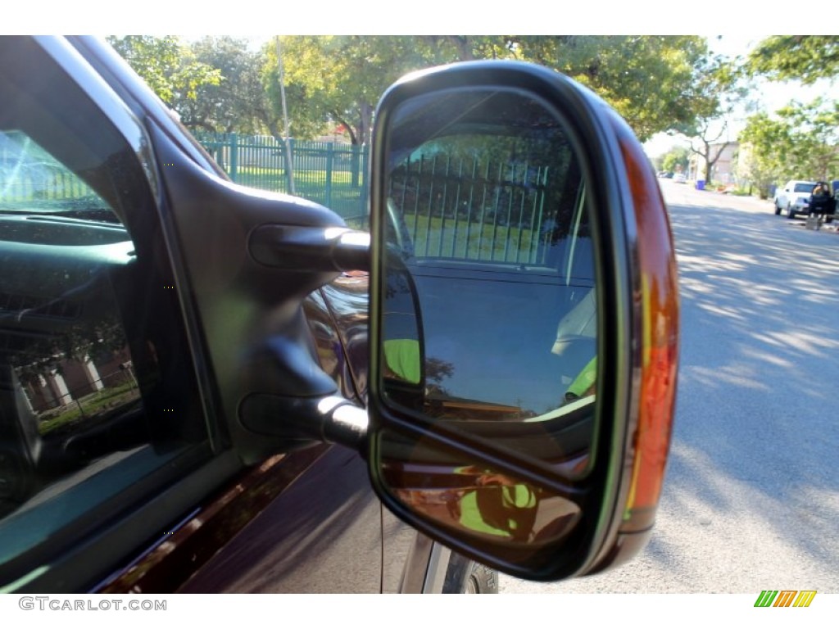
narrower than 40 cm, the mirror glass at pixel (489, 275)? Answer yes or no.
yes

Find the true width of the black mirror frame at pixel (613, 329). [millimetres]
Somewhere near 176 mm.

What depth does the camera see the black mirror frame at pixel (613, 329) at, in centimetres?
Roughly 71.6 cm.

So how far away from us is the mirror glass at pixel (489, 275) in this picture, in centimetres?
Close to 90.7 cm.

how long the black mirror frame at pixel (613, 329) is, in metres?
Approximately 0.335 m.

